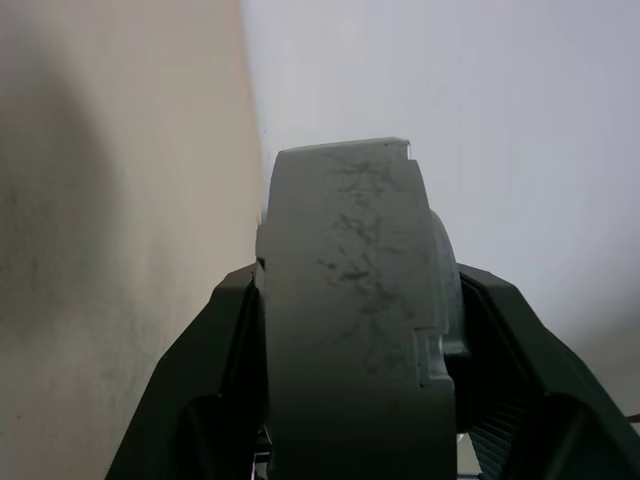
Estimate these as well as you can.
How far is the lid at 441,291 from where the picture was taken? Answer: 6.4 cm
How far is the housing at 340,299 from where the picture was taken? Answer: 6.5 cm
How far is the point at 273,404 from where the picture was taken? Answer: 6.2 cm
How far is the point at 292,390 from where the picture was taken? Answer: 6.1 cm
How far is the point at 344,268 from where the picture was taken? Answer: 6.7 cm
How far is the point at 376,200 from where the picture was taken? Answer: 7.4 cm
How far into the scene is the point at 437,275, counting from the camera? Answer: 6.5 cm
